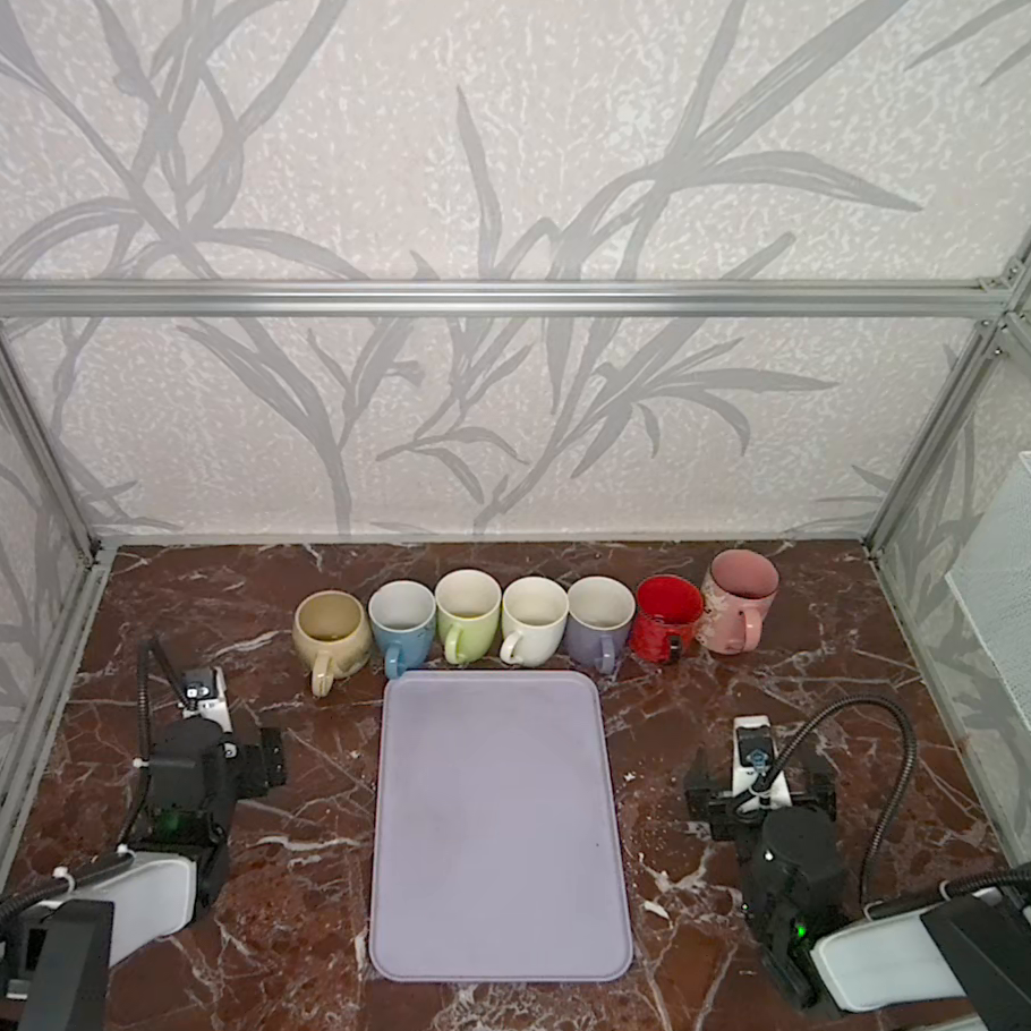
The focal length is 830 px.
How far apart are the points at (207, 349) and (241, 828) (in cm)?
58.5
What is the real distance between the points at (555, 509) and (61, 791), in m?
0.763
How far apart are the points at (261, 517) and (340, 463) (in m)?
0.160
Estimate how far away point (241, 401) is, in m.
1.098
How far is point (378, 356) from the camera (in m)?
1.053
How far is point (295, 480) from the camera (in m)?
1.202
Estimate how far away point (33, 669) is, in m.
1.149
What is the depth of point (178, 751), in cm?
71.2
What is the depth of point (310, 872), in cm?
91.8
